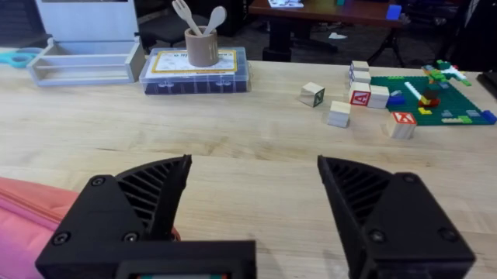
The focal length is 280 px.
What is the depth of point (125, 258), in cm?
9.6
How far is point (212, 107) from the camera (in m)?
0.502
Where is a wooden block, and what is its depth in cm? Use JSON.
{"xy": [313, 90], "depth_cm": 49.5}
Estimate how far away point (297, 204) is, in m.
0.348
